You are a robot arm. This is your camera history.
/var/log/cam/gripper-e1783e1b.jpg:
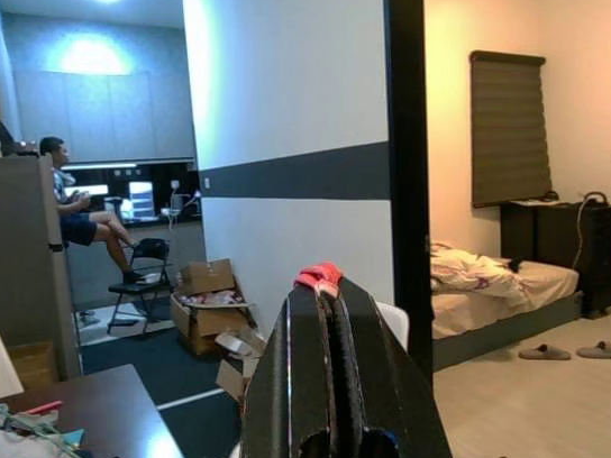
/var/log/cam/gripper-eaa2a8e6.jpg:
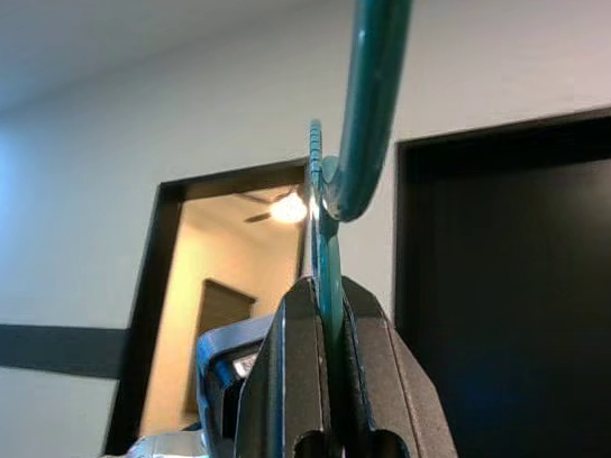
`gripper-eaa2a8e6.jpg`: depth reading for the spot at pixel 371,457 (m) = 0.066
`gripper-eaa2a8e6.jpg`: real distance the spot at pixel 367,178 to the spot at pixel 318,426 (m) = 0.037
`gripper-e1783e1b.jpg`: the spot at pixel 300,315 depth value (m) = 0.085
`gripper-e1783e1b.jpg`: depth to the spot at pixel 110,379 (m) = 1.000
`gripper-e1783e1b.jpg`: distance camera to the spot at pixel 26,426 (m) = 0.764
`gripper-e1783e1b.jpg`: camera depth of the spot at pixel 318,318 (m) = 0.086
